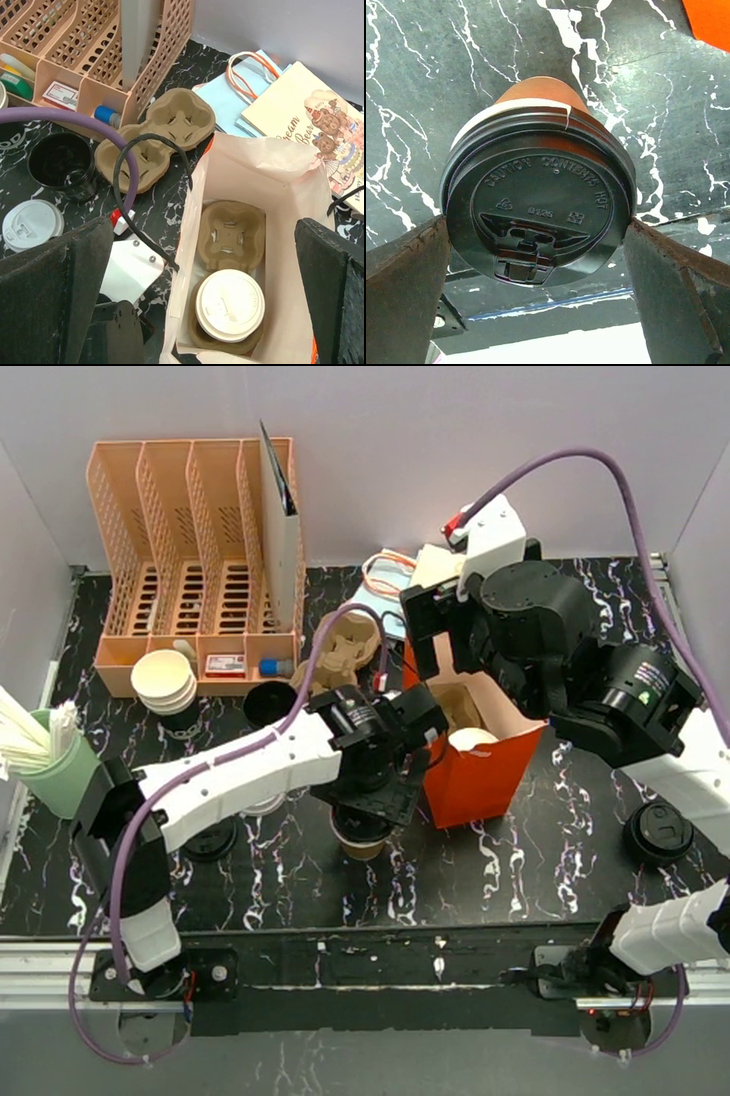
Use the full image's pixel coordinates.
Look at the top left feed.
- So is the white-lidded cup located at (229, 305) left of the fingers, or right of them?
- Right
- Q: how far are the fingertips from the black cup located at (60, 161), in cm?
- 44.1 cm
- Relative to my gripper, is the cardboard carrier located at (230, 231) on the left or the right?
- Right
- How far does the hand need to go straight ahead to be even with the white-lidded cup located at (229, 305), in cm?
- 6.8 cm
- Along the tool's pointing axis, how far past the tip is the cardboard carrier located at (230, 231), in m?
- 0.211 m
